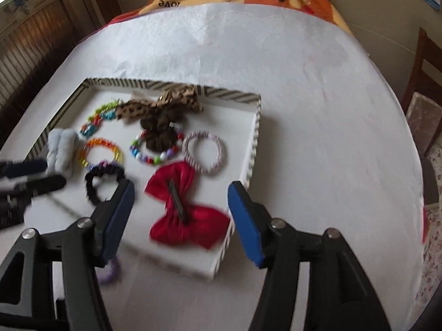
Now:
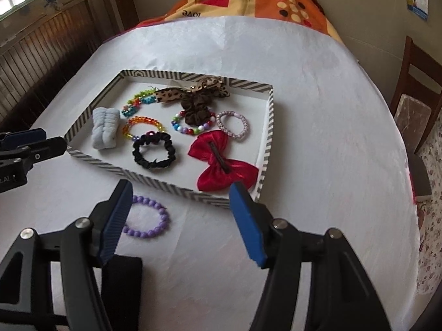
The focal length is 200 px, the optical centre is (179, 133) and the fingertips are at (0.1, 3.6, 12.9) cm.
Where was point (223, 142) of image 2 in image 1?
[187, 178]
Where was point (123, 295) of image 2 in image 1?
out of view
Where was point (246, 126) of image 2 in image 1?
[221, 153]
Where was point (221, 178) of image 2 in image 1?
[178, 231]
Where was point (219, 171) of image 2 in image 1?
[176, 221]
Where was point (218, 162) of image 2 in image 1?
[177, 209]
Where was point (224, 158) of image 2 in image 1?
[185, 203]
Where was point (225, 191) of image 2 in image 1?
[183, 246]
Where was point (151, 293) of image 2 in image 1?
out of view
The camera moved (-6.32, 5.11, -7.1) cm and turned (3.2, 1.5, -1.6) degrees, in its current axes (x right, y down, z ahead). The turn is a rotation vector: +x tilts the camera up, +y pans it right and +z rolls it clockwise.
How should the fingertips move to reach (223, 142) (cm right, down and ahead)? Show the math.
In image 1: (187, 178)
Lens distortion: small
Corrected for the turn = (187, 178) rotated by (-3.2, -1.5, 1.6) degrees = (180, 190)
Parallax in y = 190 - 142 = 48 px
Pixels from centre = 190 - 133 = 57 px
Depth = (focal length * move down - pixels from centre * move ahead) / parallax = (200 * 5.11 - 57 * (-7.1)) / 48 = (1022 - (-404.7)) / 48 = 1426.7 / 48 = 29.7 cm
Right of the camera = (x - centre x) * depth / focal length = (223 - 179) * 29.7 / 200 = 6.5 cm
Down from the camera = (y - centre y) * depth / focal length = (142 - 133) * 29.7 / 200 = 1.3 cm
From the fingertips = (right, down, depth) - fingertips = (6.5, 1.3, 29.7) - (0.1, 3.6, 12.9) = (6.4, -2.3, 16.8) cm
If I closed now, would that point be between the fingertips? no
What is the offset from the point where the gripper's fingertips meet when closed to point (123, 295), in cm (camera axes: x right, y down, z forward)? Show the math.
In image 1: out of view, so can't triangulate
Depth by eye: about 15.5 cm
Right of the camera: about -6.1 cm
Down from the camera: about 17.6 cm
From the fingertips = (right, down, depth) - fingertips = (-6.1, 17.6, 15.5) - (0.1, 3.6, 12.9) = (-6.2, 14.0, 2.6) cm
If I closed now, would that point be between the fingertips? no
